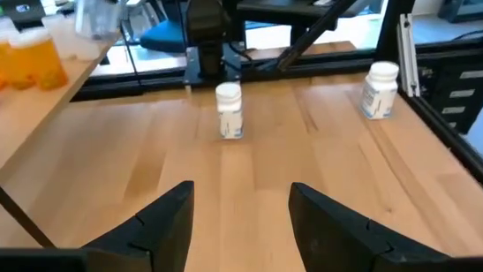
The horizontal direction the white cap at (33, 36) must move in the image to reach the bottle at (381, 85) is right.
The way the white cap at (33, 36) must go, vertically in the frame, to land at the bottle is down.
